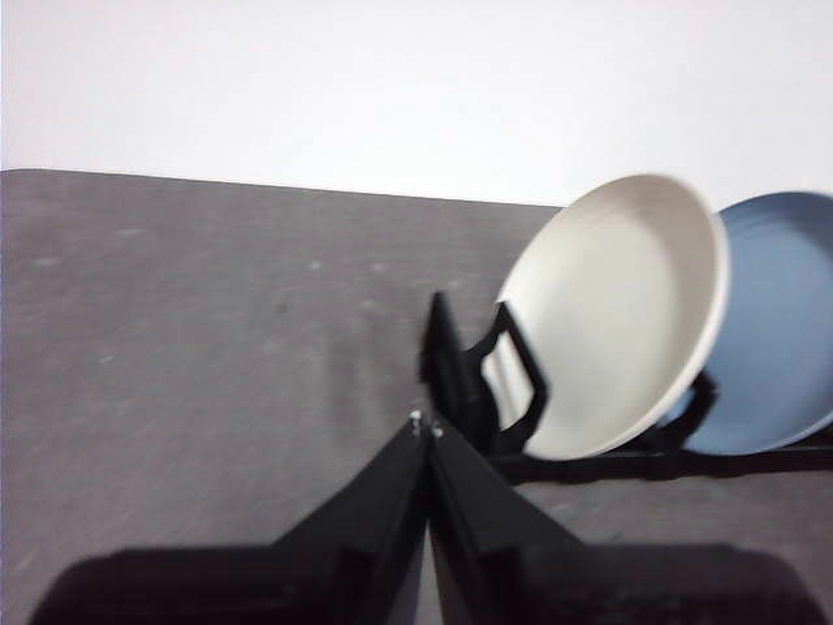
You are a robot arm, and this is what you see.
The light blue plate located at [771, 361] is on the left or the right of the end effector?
Right.

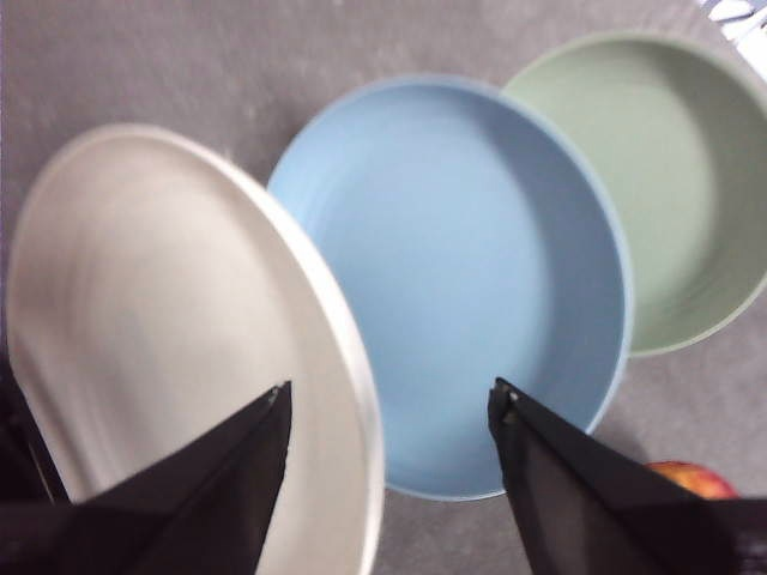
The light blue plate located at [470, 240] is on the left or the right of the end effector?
Right.

